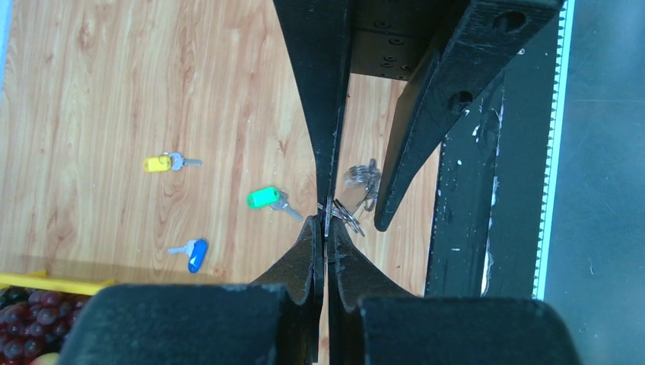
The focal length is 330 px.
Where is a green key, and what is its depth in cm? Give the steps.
Pixel: (262, 197)
Edge pixels: (247, 202), (279, 192)
Apparent size = sqrt((279 - 247)**2 + (202 - 192)**2) = 34 px
Physical size ~ 4.8 cm
Distance = focal length * physical size / apparent size = 330 * 4.8 / 34 = 46.6 cm
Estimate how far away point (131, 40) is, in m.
0.498
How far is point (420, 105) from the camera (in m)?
0.116
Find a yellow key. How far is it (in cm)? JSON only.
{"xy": [157, 163], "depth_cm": 47.6}
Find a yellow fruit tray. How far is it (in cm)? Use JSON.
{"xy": [34, 280], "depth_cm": 43.9}
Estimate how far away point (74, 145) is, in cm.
51.1
